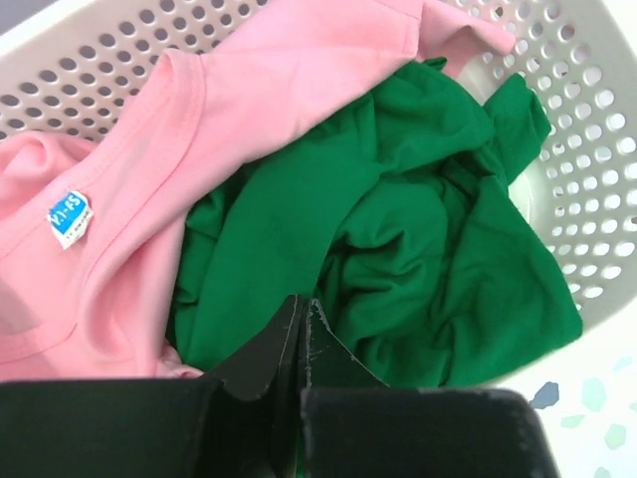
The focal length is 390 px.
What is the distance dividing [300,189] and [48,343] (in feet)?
0.540

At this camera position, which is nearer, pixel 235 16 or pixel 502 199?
pixel 502 199

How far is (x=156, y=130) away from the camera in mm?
162

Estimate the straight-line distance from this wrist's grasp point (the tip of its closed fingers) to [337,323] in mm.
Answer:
24

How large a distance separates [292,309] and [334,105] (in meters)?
0.099

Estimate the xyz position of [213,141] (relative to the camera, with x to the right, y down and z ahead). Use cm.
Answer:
(-4.8, -4.3, 16.6)

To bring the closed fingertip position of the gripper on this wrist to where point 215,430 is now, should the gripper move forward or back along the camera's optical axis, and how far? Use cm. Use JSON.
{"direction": "back", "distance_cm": 11.0}

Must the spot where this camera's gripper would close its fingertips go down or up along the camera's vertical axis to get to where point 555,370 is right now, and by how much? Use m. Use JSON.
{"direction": "down", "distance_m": 0.053}

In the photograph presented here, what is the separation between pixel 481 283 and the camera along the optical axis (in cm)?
17.1

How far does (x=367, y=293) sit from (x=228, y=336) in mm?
61

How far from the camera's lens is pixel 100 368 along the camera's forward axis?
0.195 metres

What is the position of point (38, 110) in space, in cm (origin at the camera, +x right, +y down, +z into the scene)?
(-15.4, -7.1, 20.6)

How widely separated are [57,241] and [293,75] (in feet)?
0.467

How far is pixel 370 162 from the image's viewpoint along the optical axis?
6.73 inches

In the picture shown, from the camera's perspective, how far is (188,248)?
0.569 feet

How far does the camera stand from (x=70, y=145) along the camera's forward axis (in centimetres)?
19.8

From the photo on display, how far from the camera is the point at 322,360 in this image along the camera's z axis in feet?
0.282

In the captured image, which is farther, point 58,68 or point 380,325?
point 58,68

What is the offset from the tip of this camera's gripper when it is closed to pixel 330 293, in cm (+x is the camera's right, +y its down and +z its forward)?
(1.1, -0.2, 2.4)

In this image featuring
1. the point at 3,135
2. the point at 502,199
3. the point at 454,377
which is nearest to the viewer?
the point at 454,377

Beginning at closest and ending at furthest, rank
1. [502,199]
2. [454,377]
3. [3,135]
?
[454,377] < [502,199] < [3,135]

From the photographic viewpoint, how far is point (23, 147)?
19.5 centimetres

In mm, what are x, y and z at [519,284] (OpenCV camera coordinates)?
(80, 17, 158)

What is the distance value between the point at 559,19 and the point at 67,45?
9.06 inches

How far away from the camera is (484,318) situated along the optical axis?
0.157 meters

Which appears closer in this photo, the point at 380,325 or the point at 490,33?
the point at 380,325

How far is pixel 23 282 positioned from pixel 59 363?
0.159 ft
